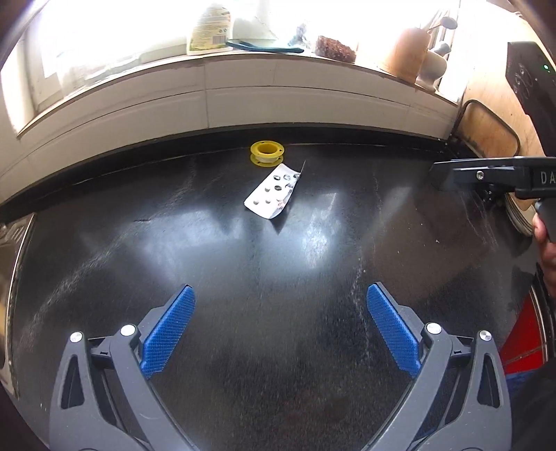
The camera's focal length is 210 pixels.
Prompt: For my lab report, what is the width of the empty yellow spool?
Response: Width-wise, the empty yellow spool comes in at 5.3 cm.

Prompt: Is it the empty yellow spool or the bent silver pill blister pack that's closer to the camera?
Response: Comparing the empty yellow spool with the bent silver pill blister pack, the nearer to the camera is the bent silver pill blister pack.

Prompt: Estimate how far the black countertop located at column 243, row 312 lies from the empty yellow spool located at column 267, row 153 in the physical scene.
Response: The vector from the empty yellow spool to the black countertop has a length of 26.7 cm.

